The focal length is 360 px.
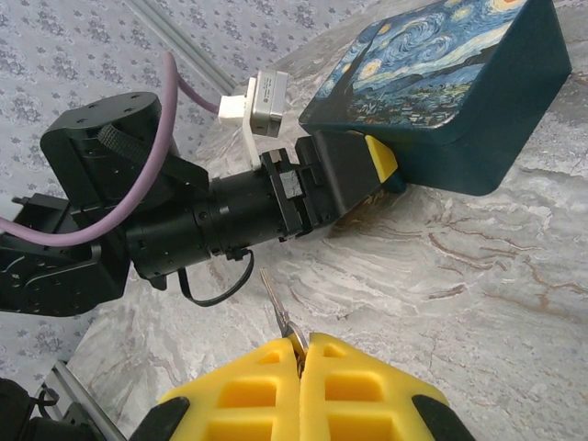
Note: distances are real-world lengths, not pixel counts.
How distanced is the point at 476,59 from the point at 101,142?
225 millimetres

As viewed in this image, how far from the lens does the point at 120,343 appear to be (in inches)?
20.53

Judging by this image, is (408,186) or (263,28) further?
(263,28)

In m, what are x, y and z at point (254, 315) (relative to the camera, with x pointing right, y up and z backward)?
(-0.040, -0.092, -0.348)

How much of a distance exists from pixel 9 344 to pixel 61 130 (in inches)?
24.69

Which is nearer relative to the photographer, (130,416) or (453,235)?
(453,235)

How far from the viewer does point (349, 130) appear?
279 millimetres

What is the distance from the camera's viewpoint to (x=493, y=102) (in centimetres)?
21.6

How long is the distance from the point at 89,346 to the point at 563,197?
675mm

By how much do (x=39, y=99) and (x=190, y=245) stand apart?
65.0 centimetres

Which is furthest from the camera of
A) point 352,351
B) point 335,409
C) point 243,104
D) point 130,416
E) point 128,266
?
point 130,416

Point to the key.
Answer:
(277, 310)

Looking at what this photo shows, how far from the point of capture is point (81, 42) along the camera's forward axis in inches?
28.86

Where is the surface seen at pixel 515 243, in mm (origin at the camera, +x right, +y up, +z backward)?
(134, -14, -216)

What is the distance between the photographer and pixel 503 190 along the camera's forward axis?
9.47 inches

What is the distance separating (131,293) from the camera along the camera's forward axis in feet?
1.970

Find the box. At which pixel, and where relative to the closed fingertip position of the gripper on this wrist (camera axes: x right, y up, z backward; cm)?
(441,92), offset (8.9, 11.5, -12.7)

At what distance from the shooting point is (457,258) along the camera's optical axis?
0.236m

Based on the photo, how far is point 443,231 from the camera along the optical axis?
0.255 meters
